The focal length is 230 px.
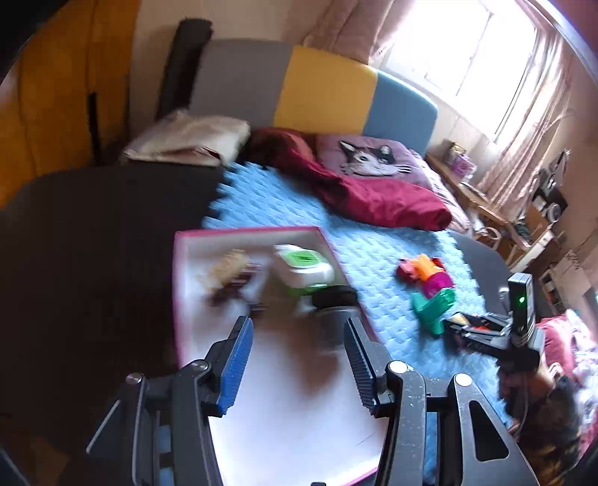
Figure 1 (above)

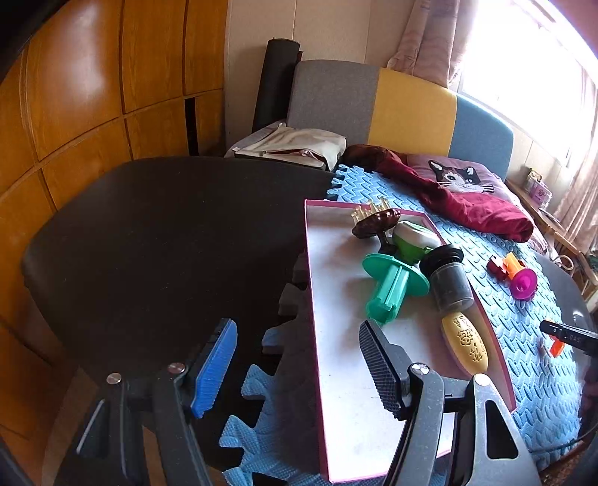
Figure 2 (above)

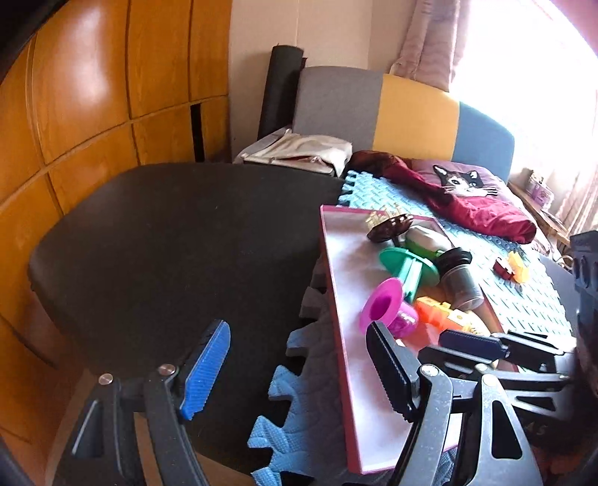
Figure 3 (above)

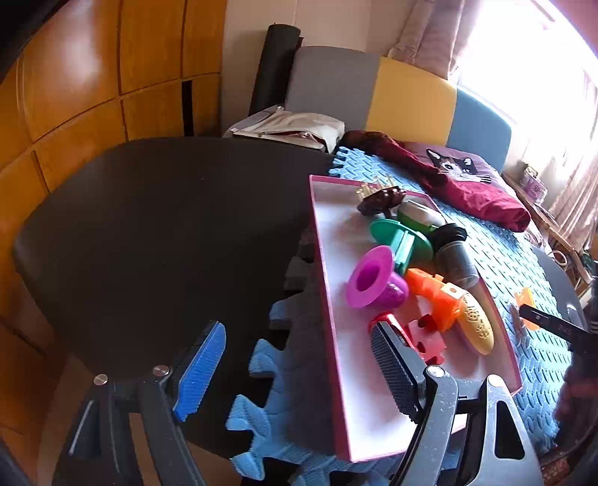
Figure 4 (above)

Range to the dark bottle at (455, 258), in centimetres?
20.0 centimetres
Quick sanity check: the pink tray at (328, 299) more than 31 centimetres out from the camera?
nope
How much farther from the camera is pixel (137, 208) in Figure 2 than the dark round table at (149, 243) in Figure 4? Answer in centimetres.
11.6 centimetres
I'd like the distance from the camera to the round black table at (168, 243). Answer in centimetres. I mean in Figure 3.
30.6 centimetres
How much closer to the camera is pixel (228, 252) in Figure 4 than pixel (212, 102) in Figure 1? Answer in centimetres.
49.9 centimetres
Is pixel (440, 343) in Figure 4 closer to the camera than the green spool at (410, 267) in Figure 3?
yep
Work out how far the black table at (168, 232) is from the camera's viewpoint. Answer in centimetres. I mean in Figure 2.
30.6 centimetres
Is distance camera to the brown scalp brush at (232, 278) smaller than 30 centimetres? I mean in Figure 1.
yep
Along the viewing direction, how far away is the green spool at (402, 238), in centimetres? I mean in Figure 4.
21.0 centimetres
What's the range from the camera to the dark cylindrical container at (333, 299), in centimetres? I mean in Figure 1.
22.9 centimetres
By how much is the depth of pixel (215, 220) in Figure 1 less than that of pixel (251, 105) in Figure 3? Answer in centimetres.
82.5 centimetres
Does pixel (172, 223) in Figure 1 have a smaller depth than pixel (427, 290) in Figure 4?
nope
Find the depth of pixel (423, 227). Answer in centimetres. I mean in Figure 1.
45.9 centimetres
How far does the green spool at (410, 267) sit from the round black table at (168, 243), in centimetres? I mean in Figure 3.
32.3 centimetres
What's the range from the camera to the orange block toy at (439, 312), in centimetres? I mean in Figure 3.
18.2 centimetres
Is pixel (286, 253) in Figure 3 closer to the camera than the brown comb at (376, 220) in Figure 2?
nope
